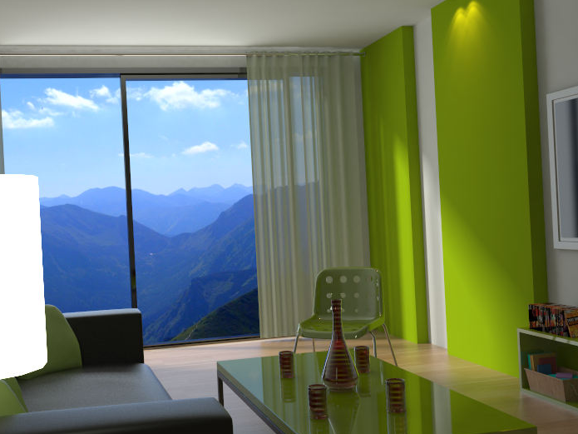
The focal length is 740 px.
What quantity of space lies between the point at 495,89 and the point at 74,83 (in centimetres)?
888

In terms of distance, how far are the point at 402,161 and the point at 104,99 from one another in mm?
7482

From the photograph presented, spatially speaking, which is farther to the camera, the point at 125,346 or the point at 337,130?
the point at 337,130

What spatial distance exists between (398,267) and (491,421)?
3761 millimetres

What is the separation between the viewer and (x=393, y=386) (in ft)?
9.46

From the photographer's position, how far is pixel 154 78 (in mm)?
6504

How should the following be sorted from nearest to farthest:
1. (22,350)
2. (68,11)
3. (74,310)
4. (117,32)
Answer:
(22,350), (68,11), (117,32), (74,310)

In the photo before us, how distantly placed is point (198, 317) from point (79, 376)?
30.2 ft

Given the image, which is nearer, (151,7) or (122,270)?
(151,7)

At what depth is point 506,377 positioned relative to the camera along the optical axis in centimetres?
489

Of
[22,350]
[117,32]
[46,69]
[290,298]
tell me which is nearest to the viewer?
[22,350]

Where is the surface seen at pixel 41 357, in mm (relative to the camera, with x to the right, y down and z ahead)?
(-507, 288, 1479)

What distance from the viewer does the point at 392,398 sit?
2888 millimetres

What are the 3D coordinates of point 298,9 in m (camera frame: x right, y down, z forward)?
(0.07, -1.53, 5.48)

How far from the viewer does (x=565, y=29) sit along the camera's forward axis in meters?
4.43

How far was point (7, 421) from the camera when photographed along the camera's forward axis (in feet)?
6.17

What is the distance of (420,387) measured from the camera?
3.27m

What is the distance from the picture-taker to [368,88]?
6.89 m

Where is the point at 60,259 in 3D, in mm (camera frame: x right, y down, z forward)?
(-3813, 708, 12073)

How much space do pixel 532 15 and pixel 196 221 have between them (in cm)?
870

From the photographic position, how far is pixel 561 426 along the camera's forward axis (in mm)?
3797

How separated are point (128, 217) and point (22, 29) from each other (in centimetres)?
181

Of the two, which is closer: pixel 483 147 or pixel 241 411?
pixel 241 411
